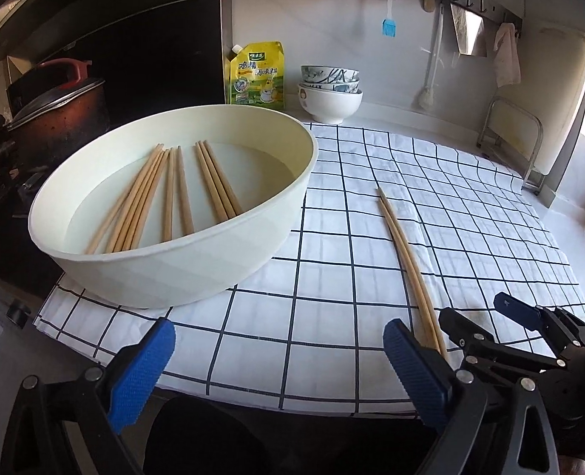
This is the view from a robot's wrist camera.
* **the yellow pouch near (257, 74) distance to camera (centimetres):** 50.8
* **closer: the point at (106, 268) or the basin near (212, 268):** point at (106, 268)
* **distance the point at (87, 97) to the yellow pouch near (257, 74) (centimetres):** 37.6
* **the point at (225, 247)-the point at (200, 207) closer to camera:** point at (225, 247)
